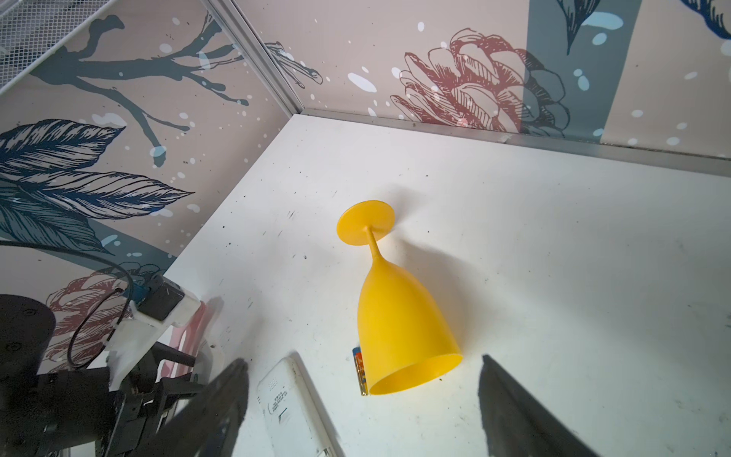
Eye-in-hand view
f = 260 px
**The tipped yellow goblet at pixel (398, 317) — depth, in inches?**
8.2 inches

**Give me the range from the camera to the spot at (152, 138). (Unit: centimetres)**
52.3 centimetres

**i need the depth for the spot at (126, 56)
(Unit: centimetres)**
46.2 centimetres

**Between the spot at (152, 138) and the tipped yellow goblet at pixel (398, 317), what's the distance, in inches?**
23.8 inches

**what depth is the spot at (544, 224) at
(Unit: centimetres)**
26.7 centimetres

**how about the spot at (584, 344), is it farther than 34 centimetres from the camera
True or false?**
false

